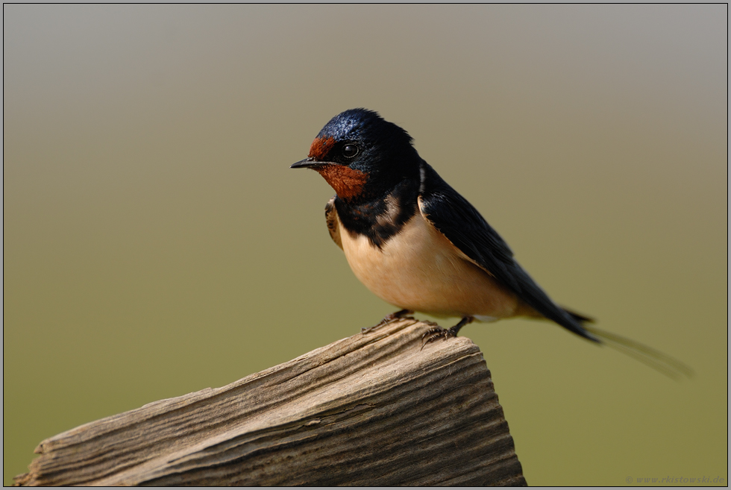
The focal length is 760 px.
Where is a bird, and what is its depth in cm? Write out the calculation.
Position in the image: (430, 239)
Edges: (311, 147), (675, 377)
Span in pixels = √((675 − 311)² + (377 − 147)²) = 431 px
True span ≈ 14.0 cm
Distance = focal length × true span ÷ span in pixels = 760 × 14.0 ÷ 431 = 24.7 cm
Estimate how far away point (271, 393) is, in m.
0.21
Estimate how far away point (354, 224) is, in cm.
25.2
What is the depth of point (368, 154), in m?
0.24
